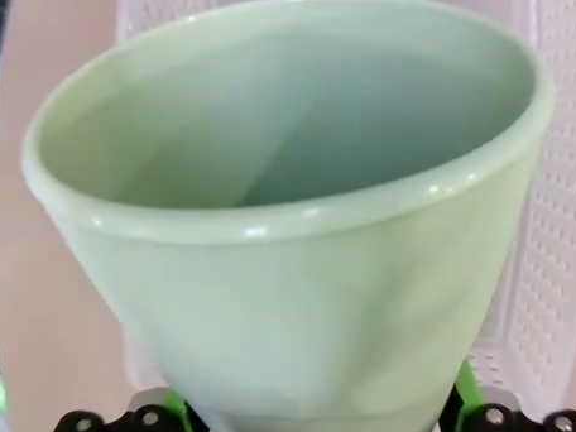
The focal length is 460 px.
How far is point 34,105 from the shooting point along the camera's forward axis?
0.980 feet

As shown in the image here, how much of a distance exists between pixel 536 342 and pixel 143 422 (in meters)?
0.235

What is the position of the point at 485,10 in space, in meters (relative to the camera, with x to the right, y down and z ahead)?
(0.113, -0.120, 0.231)

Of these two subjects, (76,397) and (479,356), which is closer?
(479,356)

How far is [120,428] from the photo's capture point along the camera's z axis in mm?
93

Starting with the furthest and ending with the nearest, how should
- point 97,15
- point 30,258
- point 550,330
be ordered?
point 30,258 → point 97,15 → point 550,330

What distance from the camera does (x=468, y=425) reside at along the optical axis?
0.290 feet

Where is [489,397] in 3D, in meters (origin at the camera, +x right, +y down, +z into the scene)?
(0.048, 0.044, 0.098)

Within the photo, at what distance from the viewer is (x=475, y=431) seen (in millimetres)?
86

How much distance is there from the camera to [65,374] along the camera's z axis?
0.314m

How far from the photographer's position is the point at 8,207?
1.022 feet

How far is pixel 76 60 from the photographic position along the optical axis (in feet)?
0.944

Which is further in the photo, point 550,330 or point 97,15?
point 97,15

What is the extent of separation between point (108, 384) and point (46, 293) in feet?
0.268

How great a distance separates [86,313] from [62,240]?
0.055m

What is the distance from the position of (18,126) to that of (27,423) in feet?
0.828

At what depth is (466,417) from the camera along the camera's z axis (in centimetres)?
9.2
